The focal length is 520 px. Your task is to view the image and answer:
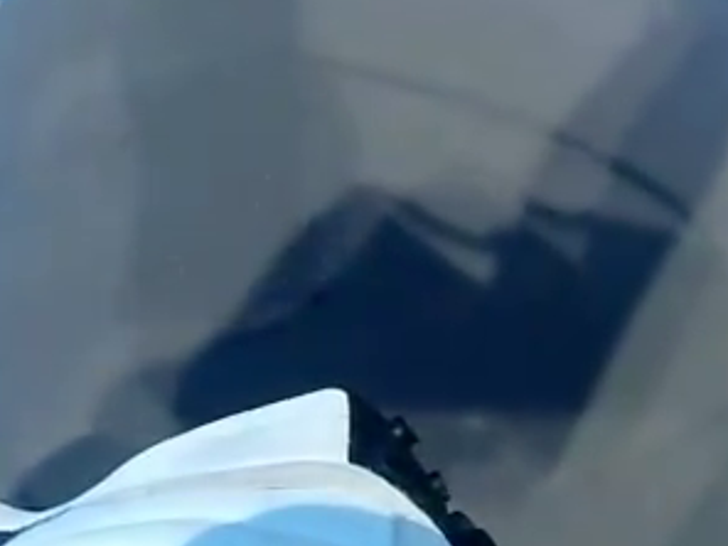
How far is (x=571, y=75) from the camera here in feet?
1.006

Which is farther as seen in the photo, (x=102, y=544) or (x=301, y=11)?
(x=301, y=11)

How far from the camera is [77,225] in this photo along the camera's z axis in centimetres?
28.6

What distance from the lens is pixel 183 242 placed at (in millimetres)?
284

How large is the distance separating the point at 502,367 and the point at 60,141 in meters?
0.316

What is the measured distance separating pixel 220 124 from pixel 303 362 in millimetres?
149

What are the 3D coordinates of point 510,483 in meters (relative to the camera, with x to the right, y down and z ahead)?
(0.079, 0.116, 0.262)

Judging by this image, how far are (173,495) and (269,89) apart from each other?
0.874ft

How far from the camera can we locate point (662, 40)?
0.317 meters

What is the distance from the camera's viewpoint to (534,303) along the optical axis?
0.280 meters

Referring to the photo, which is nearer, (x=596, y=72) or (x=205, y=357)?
(x=205, y=357)

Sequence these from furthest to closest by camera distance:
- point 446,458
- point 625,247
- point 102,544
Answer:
1. point 625,247
2. point 446,458
3. point 102,544

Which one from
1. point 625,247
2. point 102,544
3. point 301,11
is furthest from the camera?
point 301,11

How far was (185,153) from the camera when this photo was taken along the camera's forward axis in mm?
293

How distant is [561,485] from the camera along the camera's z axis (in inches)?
10.30

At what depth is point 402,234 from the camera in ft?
0.936

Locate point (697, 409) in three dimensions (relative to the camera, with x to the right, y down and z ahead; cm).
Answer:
(20.8, 8.1, 27.0)

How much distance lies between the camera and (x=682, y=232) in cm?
29.0

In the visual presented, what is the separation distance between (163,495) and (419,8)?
1.053 feet

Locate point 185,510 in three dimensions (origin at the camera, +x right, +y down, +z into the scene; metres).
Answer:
(-0.031, 0.036, 0.075)

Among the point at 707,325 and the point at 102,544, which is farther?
the point at 707,325

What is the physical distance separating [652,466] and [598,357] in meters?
0.078

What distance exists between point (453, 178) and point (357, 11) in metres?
0.134
